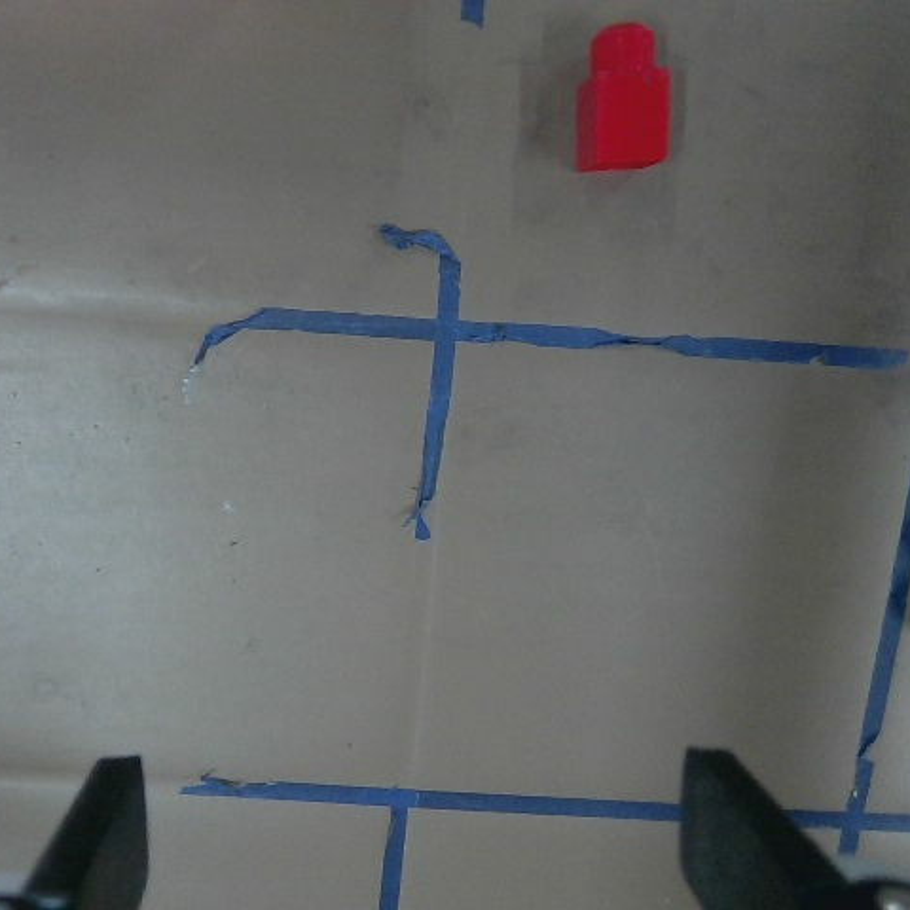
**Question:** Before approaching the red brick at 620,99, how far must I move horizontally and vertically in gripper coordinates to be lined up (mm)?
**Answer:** 104 mm to the right, 183 mm up.

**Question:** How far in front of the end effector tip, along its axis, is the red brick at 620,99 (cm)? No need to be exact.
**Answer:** 23 cm.

